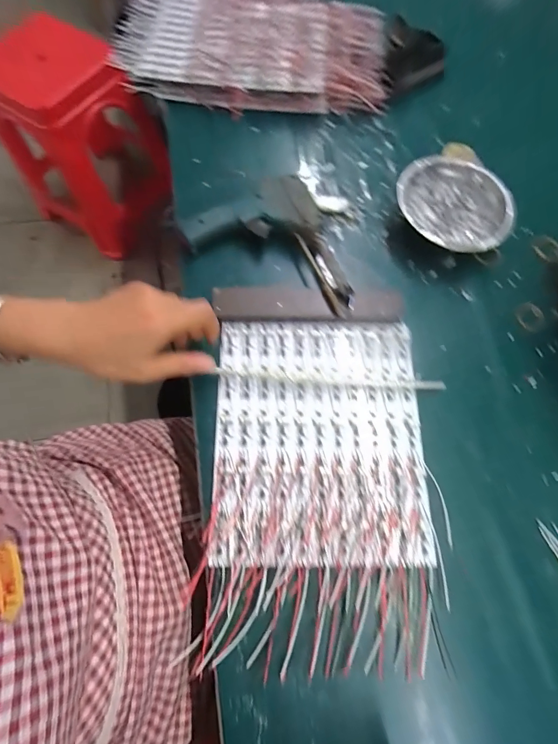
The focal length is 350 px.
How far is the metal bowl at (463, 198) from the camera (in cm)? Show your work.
Edge pixels: (398, 205), (515, 206)
Real span ≈ 13.5 cm
Span in pixels = √((515 - 398)² + (206 - 205)²) = 117 px
Distance = focal length · real span / span in pixels = 350 · 13.5 / 117 = 40.4 cm
